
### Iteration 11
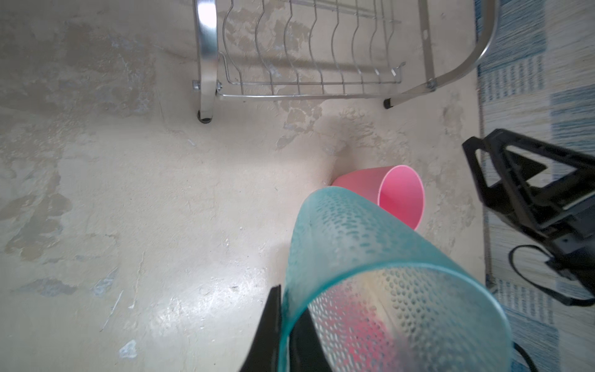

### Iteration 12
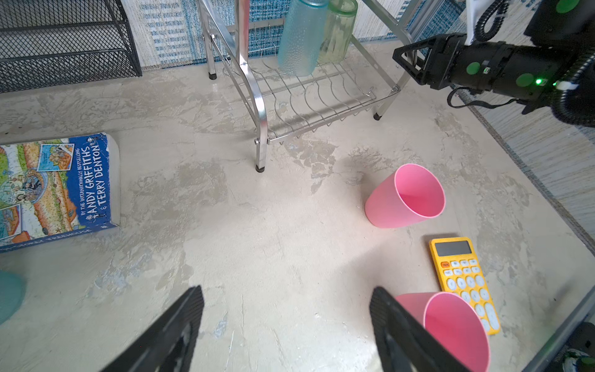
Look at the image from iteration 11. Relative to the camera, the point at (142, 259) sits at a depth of twenty-two centimetres.
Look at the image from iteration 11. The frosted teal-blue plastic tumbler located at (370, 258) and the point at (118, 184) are twenty-five centimetres apart.

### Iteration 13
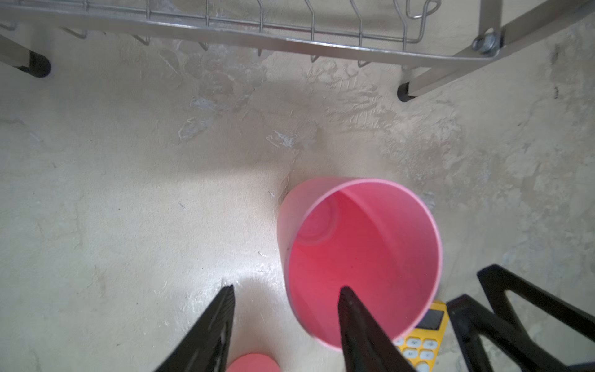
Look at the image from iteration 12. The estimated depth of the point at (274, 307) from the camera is twenty-nine centimetres.

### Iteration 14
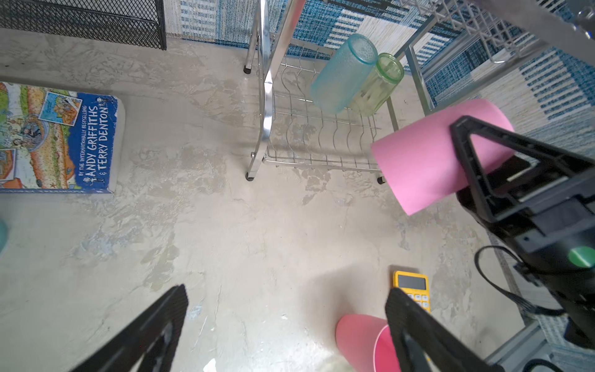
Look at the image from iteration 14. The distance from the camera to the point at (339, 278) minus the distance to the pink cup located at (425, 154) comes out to nineteen centimetres.

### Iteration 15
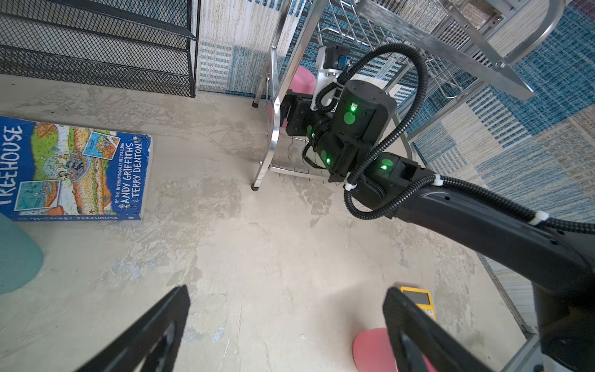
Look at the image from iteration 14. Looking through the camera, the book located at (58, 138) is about twenty-seven centimetres away.
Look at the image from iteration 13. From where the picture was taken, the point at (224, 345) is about eight centimetres away.
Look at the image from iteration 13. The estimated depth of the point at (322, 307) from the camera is twelve centimetres.
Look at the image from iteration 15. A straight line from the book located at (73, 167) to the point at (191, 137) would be eighteen centimetres long.
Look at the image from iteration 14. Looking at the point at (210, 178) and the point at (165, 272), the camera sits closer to the point at (165, 272).
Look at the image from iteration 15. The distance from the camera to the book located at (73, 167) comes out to thirty centimetres.
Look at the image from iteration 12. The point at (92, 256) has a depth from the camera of twenty-eight centimetres.
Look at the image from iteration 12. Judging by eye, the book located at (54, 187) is twenty-eight centimetres from the camera.
